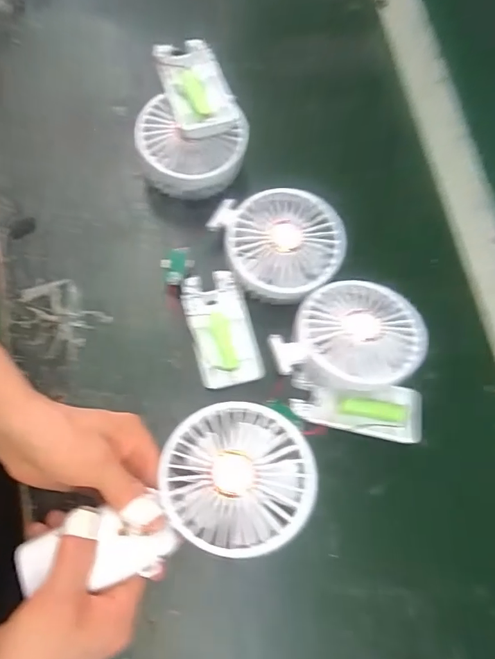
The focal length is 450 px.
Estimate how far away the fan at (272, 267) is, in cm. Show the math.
Edges: (331, 205), (202, 382)
Real size ≈ 17.5 cm
Apparent size = √((331 - 202)² + (382 - 205)²) = 219 px
Depth = focal length · real size / apparent size = 450 · 17.5 / 219 = 36.0 cm
